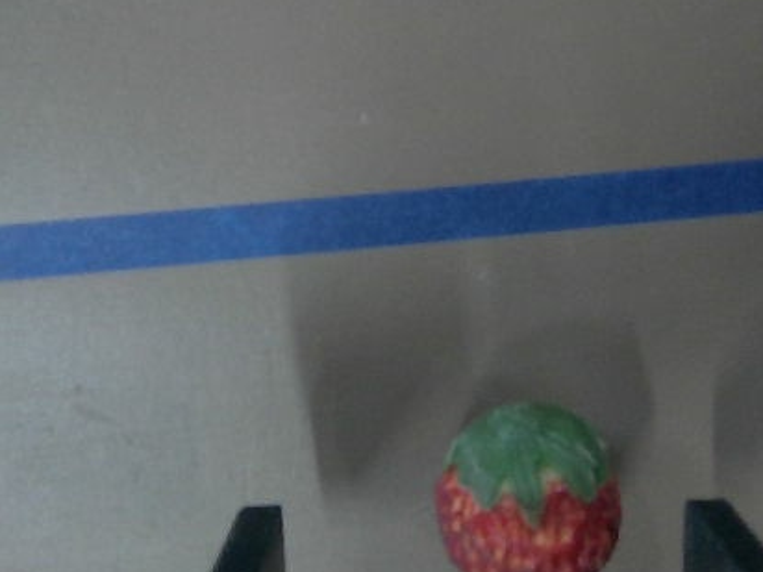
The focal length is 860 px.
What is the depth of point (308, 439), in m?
0.16
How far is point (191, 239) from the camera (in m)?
0.15
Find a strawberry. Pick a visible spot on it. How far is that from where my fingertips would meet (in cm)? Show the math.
Where the fingertips would meet: at (481, 540), depth ≈ 16.0 cm
Strawberry: at (530, 515), depth ≈ 13.7 cm
Forward = object depth - fingertip depth = 13.7 - 16.0 = -2.3 cm
Right of the fingertips ≈ 0.6 cm
Down from the fingertips ≈ -1.2 cm
Total distance = √(forward² + right² + down²) = √((-2.3)² + 0.6² + (-1.2)²) = 2.7 cm
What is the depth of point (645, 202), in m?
0.16
